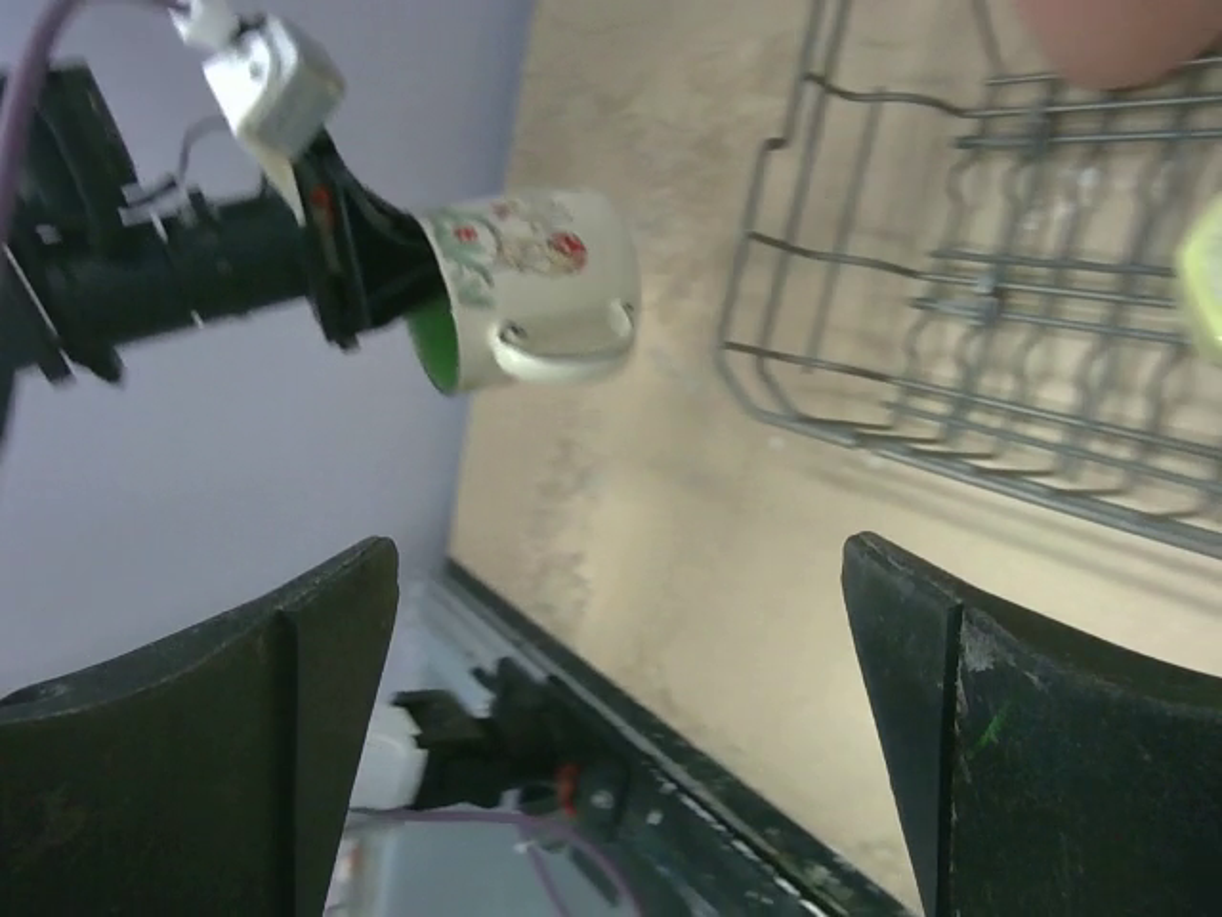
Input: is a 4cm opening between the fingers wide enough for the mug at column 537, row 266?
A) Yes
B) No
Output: B) No
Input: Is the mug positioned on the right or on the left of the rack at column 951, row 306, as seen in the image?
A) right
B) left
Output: B) left
